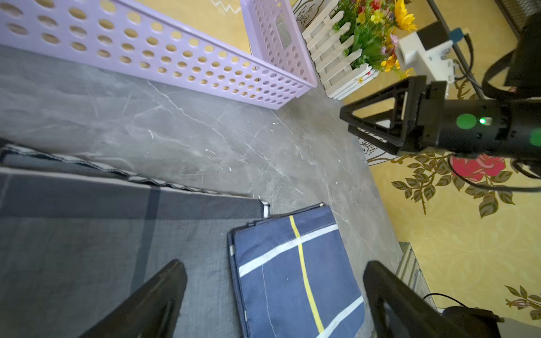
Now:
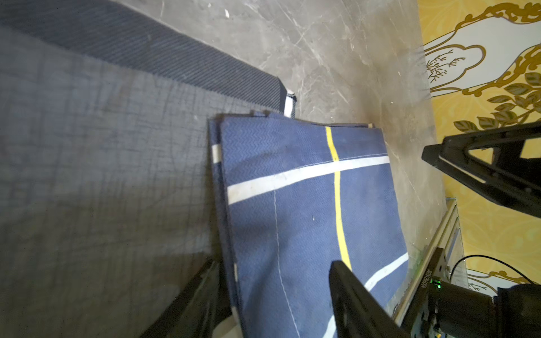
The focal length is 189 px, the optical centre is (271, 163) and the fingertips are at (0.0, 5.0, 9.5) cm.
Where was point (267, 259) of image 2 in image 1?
[261, 308]
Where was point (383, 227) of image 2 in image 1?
[340, 278]
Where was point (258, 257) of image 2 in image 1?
[256, 306]
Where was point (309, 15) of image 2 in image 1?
[273, 150]
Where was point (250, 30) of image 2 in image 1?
[241, 173]
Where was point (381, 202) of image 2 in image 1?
[336, 259]
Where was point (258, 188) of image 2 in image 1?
[253, 266]
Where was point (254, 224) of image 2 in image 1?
[253, 287]
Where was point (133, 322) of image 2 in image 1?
out of view
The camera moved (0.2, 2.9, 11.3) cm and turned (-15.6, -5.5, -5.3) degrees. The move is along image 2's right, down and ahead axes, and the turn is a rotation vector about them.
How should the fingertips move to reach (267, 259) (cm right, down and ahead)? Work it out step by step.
Same point in image 1: (261, 308)
Lens distortion: small, but non-square pixels can throw off triangulation
Estimated depth ≈ 10.7 cm
Right of the camera ≈ -0.3 cm
Down from the camera ≈ 5.1 cm
Offset = (right, down, depth) - fingertips = (-0.3, 5.1, 10.7) - (0.0, 5.0, 9.5) = (-0.3, 0.1, 1.2) cm
Between the fingers? maybe
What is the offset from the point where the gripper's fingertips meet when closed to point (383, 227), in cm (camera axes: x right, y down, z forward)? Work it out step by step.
Same point in image 1: (340, 278)
Lens distortion: small
With the camera's turn undone = (340, 278) rotated by (15.6, 5.5, 5.3) degrees = (344, 225)
Disparity in x = 344 - 383 = -39 px
Pixels from centre = 344 - 271 = 73 px
Depth = (focal length · move right - pixels from centre · move ahead) / disparity = (189 · 0.2 - 73 · 11.3) / (-39) = (37.8 - 824.9) / (-39) = -787.1 / (-39) = 20.2 cm
Right of the camera ≈ 11.9 cm
Down from the camera ≈ 6.4 cm
Offset = (right, down, depth) - fingertips = (11.9, 6.4, 20.2) - (0.0, 5.0, 9.5) = (11.9, 1.4, 10.7) cm
Between the fingers? no
